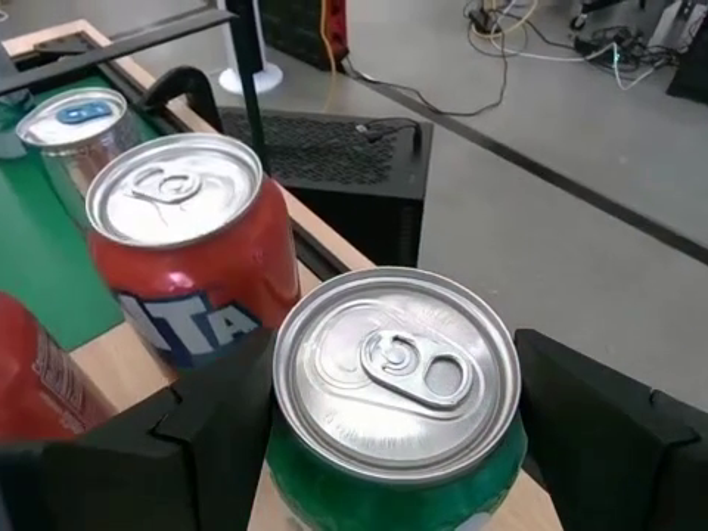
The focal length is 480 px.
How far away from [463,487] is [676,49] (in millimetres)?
2944

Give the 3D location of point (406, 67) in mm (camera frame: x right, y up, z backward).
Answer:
(256, 978, -2357)

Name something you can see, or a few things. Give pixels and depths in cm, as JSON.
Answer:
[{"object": "green can", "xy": [393, 387], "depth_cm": 9.2}]

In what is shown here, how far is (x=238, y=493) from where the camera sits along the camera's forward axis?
8.0 cm

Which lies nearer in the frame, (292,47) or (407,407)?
(407,407)

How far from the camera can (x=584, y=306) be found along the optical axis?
4.530ft

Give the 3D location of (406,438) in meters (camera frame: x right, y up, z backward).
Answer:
(0.009, -0.032, -0.087)

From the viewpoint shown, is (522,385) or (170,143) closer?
(522,385)

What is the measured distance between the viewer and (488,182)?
69.46 inches

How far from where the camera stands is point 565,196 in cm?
170.8

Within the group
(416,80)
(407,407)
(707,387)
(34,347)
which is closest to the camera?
(407,407)

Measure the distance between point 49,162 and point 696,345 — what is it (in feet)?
5.01

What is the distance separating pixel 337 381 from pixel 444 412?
2.1cm

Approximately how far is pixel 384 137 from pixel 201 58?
71.40 inches

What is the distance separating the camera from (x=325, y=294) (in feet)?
0.35

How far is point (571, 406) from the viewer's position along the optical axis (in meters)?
0.08

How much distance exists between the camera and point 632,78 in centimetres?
226.9

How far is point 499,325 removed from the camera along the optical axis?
10.2 centimetres
